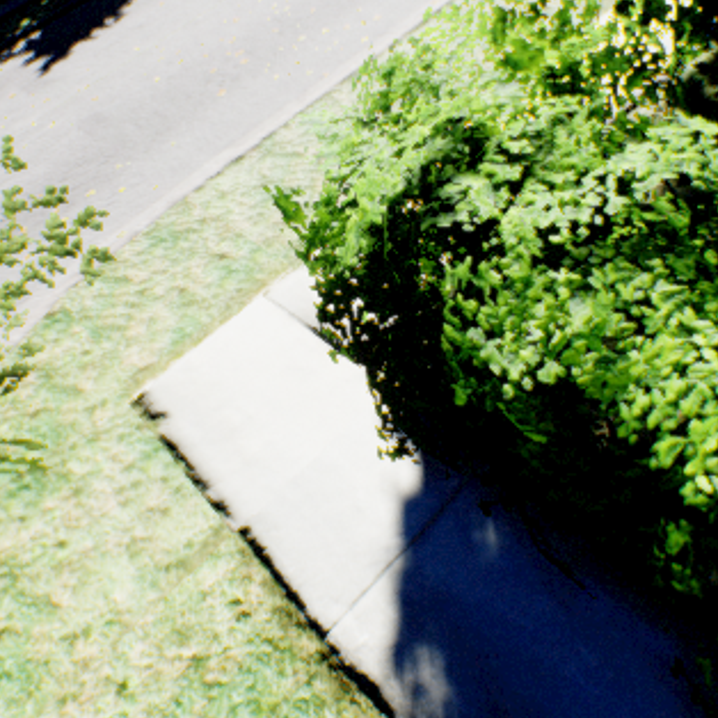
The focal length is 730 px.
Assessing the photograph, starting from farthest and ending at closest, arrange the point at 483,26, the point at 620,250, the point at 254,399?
the point at 254,399 → the point at 483,26 → the point at 620,250

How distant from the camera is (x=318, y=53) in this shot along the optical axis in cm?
833

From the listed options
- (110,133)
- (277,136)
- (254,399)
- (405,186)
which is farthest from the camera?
(110,133)

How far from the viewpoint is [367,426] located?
4.50 m

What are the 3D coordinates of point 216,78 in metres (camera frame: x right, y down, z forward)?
(-1.83, -3.58, 8.85)

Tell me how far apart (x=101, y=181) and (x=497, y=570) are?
20.9ft

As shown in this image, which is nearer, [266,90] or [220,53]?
[266,90]

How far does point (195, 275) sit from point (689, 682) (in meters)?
4.49

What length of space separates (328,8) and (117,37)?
4.16 m

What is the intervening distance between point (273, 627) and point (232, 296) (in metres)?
2.63

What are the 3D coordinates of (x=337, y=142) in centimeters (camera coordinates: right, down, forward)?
(-12, -113, 366)

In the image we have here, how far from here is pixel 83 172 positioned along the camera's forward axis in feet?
27.4

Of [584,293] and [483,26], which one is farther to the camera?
[483,26]

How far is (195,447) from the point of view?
16.0 feet

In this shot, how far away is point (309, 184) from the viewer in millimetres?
6371

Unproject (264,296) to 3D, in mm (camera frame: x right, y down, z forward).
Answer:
(-732, -512, 5594)

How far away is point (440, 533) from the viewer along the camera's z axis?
3919 millimetres

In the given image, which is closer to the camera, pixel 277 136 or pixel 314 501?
pixel 314 501

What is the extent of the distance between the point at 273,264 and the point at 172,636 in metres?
2.80

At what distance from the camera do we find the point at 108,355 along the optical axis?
5.78 meters

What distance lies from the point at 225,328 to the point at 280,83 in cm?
399

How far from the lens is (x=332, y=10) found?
9.04m

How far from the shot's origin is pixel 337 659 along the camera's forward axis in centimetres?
371
